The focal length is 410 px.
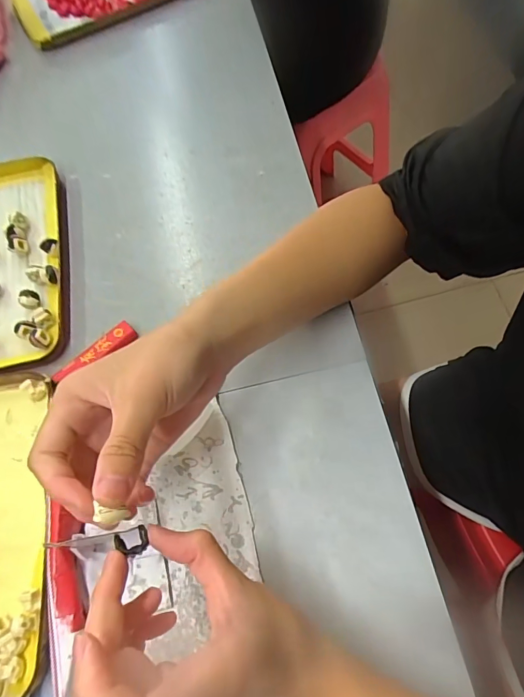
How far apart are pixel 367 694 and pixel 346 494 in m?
0.12

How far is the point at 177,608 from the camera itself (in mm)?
258

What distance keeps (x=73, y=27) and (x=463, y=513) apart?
740mm

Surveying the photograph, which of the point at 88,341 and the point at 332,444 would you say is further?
the point at 88,341

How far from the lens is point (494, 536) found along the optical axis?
1.465 feet

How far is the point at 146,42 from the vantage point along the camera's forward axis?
2.049ft

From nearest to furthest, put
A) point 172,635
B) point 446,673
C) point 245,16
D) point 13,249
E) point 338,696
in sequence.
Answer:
point 338,696 < point 446,673 < point 172,635 < point 13,249 < point 245,16

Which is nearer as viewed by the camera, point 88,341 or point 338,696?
point 338,696

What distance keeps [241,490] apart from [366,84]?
948 mm

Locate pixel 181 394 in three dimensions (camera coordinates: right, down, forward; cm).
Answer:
(-4.3, 2.8, 22.8)

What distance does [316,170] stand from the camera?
3.263 feet

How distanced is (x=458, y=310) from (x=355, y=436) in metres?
0.37

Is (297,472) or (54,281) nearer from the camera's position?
(297,472)

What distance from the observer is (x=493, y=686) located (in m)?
0.36

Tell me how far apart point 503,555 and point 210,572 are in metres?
0.42

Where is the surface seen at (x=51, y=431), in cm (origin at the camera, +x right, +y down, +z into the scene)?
(-10.7, 4.5, 21.5)

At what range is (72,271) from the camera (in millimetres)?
419

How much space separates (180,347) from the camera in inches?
9.10

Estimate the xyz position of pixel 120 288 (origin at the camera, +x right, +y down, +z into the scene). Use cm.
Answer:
(-12.6, -4.7, 39.9)

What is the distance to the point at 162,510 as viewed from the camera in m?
0.29

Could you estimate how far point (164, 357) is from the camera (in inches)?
8.91

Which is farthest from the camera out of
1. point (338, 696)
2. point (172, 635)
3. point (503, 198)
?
point (503, 198)

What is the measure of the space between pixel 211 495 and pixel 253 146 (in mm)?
361
